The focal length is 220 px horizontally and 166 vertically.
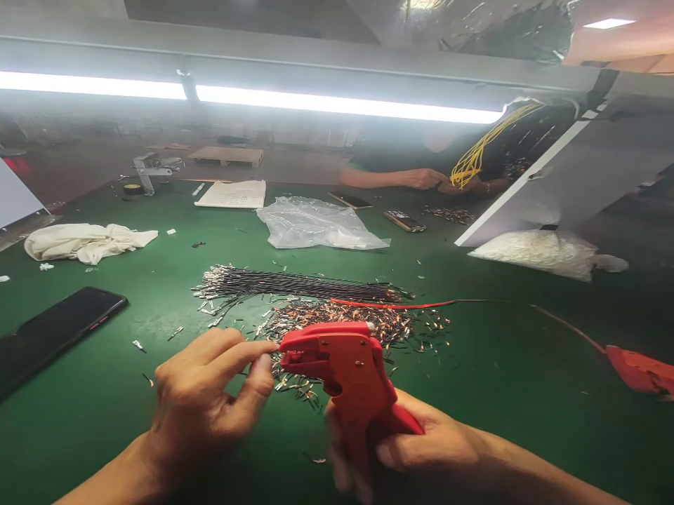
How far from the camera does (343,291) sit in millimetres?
367

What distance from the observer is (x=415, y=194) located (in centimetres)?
91.7

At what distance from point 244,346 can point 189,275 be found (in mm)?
259

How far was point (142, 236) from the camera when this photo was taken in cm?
37.3

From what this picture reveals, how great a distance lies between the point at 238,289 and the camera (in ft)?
1.073

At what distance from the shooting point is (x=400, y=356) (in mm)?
310

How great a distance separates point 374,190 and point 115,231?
853mm

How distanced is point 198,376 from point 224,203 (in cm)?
57.4

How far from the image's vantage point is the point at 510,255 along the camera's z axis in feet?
1.838

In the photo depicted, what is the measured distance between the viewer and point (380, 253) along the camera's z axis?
1.718ft

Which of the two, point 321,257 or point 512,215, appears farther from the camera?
point 512,215

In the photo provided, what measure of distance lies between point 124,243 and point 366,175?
2.609ft

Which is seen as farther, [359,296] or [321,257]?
[321,257]

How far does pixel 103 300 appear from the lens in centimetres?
23.9

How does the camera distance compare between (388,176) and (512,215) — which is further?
(388,176)

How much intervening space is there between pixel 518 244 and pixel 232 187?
0.752 m

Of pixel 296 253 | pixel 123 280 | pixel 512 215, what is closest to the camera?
pixel 123 280

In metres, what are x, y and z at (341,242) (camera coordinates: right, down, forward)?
(0.007, -0.029, 0.486)

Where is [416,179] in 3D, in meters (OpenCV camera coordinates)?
(0.246, -0.315, 0.796)

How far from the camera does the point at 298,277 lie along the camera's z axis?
1.224ft

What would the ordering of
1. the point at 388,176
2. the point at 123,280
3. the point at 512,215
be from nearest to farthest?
the point at 123,280, the point at 512,215, the point at 388,176

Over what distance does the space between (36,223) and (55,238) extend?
20.5cm

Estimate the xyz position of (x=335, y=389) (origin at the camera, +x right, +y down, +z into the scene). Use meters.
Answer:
(-0.002, 0.129, 0.162)
